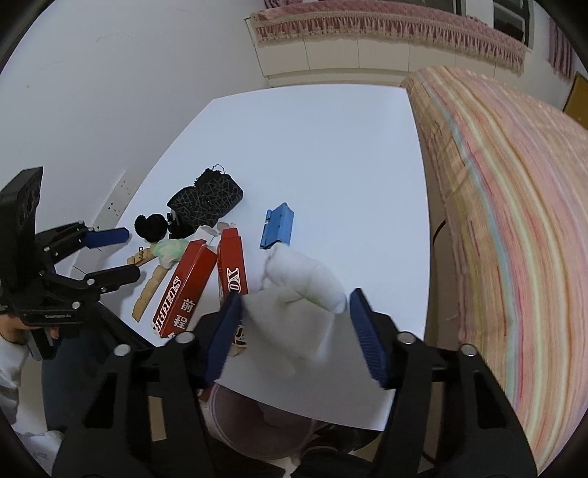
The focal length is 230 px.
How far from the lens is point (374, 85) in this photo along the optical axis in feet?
0.861

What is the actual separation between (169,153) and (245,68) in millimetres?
1238

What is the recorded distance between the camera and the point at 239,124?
0.270m

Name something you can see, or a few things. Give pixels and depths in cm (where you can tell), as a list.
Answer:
- crumpled white tissue [301, 294]: 11.6 cm
- striped pink cover [514, 221]

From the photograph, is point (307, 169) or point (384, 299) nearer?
point (384, 299)

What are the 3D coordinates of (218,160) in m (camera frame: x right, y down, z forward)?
(-0.085, -0.089, 0.237)

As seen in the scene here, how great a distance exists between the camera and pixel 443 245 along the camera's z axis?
407 mm

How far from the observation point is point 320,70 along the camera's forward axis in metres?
1.246

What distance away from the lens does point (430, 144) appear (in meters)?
0.423

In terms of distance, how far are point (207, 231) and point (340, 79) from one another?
1.619m

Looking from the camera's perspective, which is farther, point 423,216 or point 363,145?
point 363,145

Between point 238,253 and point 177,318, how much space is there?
67mm

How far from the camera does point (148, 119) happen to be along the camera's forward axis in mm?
582

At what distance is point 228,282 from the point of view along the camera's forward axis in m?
0.140

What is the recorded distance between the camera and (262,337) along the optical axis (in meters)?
0.111

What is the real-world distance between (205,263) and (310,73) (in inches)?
64.43

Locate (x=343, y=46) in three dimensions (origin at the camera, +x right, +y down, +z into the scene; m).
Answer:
(0.312, -1.220, 1.027)

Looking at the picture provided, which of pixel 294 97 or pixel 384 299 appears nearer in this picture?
pixel 384 299
